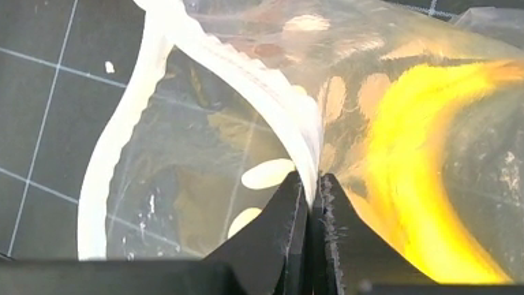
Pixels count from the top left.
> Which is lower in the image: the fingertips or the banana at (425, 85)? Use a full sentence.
In the image, the fingertips appear lower than the banana at (425, 85).
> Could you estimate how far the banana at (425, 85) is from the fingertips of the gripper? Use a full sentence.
The distance from the fingertips to the banana at (425, 85) is 19.6 centimetres.
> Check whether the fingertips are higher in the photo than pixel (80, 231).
Yes.
